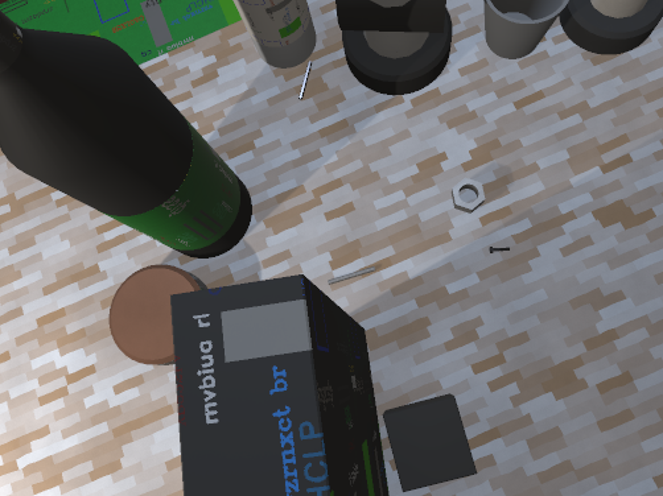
> Could you work out the distance between the can at 148,313 and the nut at 472,186? No need to be exact. Use a full sentence.
The distance of the can at 148,313 from the nut at 472,186 is about 298 mm.
> Determine the additional camera distance of the can at 148,313 over the block at 428,442. No need to be exact. Use a full sentence.
Relative to the camera, the can at 148,313 is deeper than the block at 428,442 by 68 mm.
> Now find how far pixel 497,429 is from the block at 428,442. No need to be exact. Use a full sentence.
The Euclidean distance from the block at 428,442 to pixel 497,429 measures 79 mm.
> From this vantage point, how far off is the nut at 472,186? No need to be exact. Tell me briefly.
The depth at the nut at 472,186 is 520 mm.
> What is the distance between the camera and pixel 288,102? No need to be exact. Tell me briefly.
The camera is separated from pixel 288,102 by 569 mm.
> How far does pixel 620,49 lie from the point of view of this shot? No need to be exact. Tell me briefly.
The distance between the lens and pixel 620,49 is 524 mm.
> From where this photo was taken, how far away is pixel 612,265? No need to be exact. Tell me briefly.
The distance between the lens and pixel 612,265 is 501 mm.
> Tell me if pixel 497,429 is beyond 1100 mm from the camera. Write 1 for yes and 0 for no.
0
